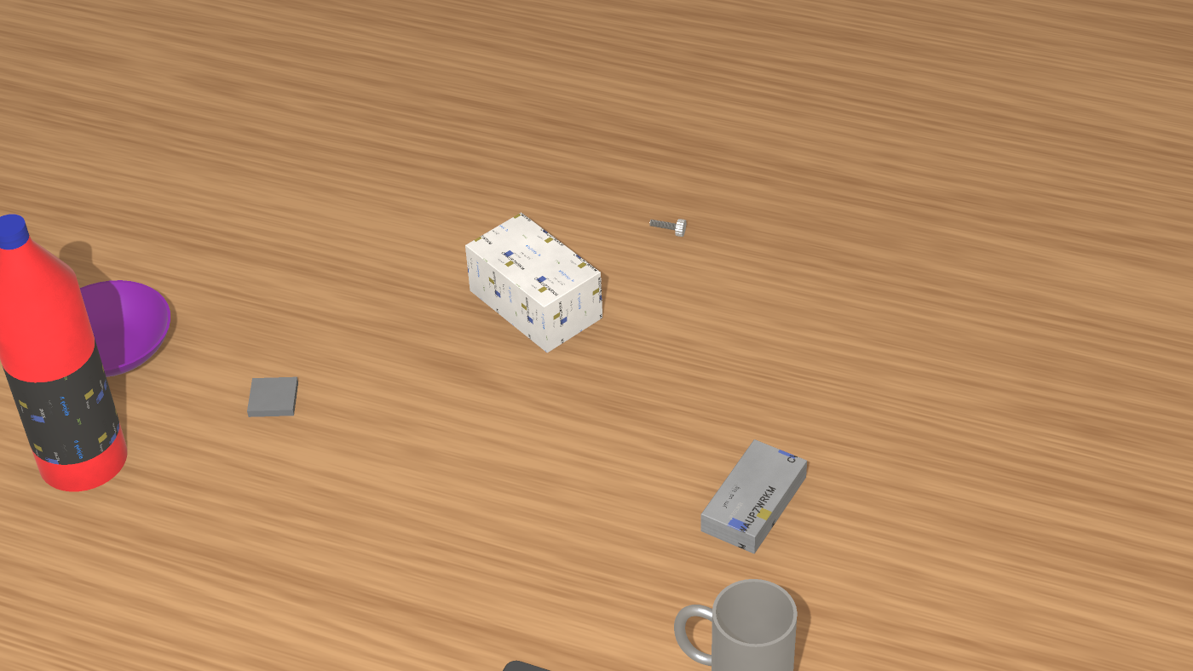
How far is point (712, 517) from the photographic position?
186.1 cm

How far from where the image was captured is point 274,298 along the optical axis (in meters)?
2.132

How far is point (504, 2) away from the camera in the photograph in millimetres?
2507

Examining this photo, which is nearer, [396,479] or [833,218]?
[396,479]

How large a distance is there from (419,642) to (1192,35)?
4.123ft

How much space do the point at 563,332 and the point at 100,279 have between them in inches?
20.55

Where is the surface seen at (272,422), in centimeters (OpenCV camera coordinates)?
(-32.8, 8.8, 200.1)

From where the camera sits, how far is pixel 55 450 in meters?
1.901

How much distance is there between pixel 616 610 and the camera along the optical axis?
5.971 feet

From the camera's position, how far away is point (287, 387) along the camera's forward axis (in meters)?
2.023

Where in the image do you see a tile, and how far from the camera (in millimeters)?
(273,397), 2015 millimeters

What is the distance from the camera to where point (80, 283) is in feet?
7.083

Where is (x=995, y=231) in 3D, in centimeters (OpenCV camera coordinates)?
(43.8, -11.5, 217.1)

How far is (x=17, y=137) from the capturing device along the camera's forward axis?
2344mm

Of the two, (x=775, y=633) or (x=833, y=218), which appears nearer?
(x=775, y=633)

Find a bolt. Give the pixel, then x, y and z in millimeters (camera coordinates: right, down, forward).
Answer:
(665,225), at (76, -122, 2178)

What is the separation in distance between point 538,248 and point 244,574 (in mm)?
467

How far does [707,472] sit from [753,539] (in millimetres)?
113
